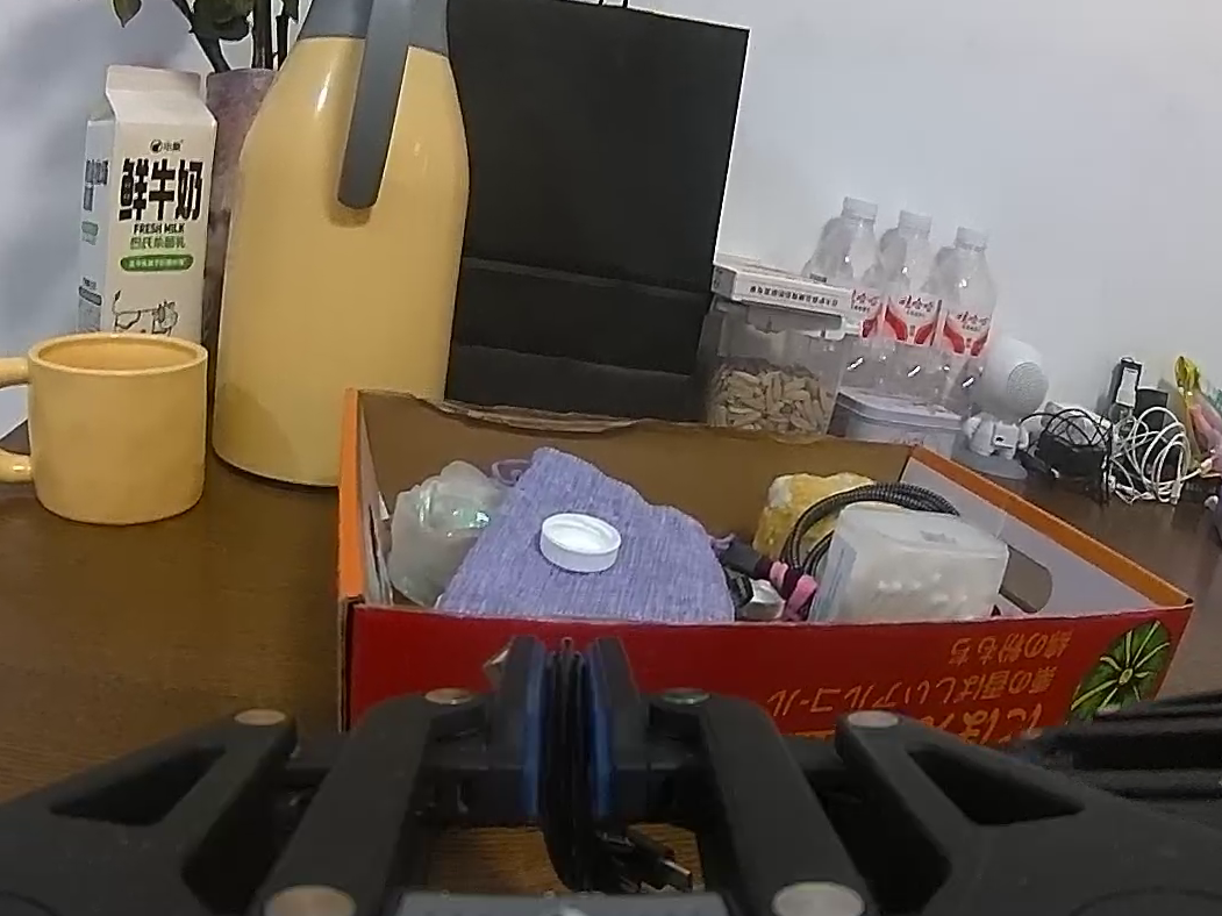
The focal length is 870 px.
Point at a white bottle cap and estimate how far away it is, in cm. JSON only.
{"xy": [581, 544], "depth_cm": 31.8}
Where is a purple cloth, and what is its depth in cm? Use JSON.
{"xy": [665, 575], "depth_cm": 31.9}
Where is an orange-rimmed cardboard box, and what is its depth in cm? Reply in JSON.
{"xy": [1085, 628], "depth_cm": 26.5}
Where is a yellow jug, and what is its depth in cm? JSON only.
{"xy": [355, 156], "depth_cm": 40.2}
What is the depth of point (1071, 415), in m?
0.784
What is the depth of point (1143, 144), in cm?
77.5
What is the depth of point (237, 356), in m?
0.462
